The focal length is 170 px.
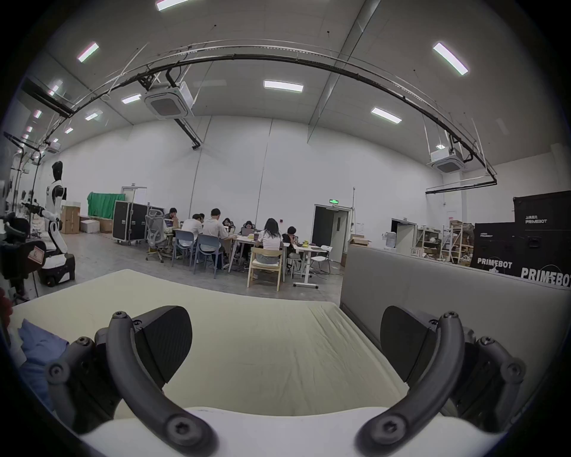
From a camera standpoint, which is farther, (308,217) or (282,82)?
(308,217)

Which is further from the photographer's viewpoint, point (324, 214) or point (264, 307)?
point (324, 214)

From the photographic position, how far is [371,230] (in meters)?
6.633

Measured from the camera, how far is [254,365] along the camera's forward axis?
0.540 metres

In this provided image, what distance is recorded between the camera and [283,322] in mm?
937

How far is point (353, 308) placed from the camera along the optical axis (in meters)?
1.055

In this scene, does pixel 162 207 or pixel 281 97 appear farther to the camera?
pixel 162 207

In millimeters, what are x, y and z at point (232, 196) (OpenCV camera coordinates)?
(-1920, -1173, 5942)

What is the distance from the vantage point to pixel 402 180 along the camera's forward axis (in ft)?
22.465

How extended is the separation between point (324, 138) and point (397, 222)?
209.18 inches

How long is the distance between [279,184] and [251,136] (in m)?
2.334

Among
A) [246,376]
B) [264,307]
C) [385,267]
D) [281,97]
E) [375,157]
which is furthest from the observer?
[375,157]

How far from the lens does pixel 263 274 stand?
3.844 m

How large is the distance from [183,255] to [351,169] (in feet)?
22.246

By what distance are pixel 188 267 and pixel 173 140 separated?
588.9 centimetres

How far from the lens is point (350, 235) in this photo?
643.7cm

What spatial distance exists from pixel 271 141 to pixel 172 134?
4503 millimetres

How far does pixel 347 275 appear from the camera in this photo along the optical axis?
1.233m

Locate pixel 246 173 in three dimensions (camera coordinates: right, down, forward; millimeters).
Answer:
(-1457, -2081, 5994)

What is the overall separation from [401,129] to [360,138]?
1.967 meters

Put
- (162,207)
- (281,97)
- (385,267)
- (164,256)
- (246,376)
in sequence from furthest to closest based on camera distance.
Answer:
(162,207) → (281,97) → (164,256) → (385,267) → (246,376)

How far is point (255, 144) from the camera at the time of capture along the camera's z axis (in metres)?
6.035

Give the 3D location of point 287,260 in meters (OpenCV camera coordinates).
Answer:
(0.065, 0.813, 4.361)
